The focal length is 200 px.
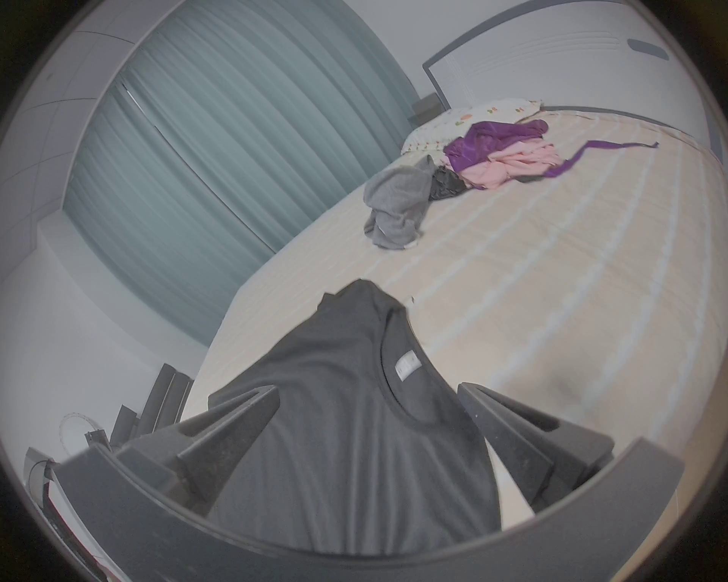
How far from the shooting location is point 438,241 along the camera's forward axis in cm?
34.6

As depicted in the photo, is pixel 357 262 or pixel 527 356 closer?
pixel 527 356

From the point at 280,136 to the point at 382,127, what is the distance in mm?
759

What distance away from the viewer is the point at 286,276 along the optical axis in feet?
2.489

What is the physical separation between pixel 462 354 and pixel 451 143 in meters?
0.491

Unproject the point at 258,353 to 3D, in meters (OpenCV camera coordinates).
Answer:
(-0.285, 0.168, 0.477)

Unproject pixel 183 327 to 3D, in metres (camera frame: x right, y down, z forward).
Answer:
(-2.165, 0.442, 1.824)

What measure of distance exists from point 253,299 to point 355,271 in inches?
26.04

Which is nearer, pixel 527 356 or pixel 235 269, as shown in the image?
pixel 527 356

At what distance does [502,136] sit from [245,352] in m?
0.865

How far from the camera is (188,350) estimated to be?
179.1cm

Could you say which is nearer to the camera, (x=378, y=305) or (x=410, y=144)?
(x=378, y=305)

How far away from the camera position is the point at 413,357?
8.97 inches

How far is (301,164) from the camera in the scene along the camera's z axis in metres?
1.256

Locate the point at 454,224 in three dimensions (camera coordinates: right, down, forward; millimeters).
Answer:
(175, -128, 350)

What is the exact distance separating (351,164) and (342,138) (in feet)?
0.677

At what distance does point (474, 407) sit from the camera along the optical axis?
0.075 meters

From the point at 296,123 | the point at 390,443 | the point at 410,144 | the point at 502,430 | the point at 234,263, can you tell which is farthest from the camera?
the point at 234,263

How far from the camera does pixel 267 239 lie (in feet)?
4.963

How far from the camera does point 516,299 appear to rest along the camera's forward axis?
194mm

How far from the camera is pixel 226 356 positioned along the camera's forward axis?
24.64 inches

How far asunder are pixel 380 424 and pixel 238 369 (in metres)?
0.492

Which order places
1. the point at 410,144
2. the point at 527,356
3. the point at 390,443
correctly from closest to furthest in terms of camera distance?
the point at 527,356
the point at 390,443
the point at 410,144
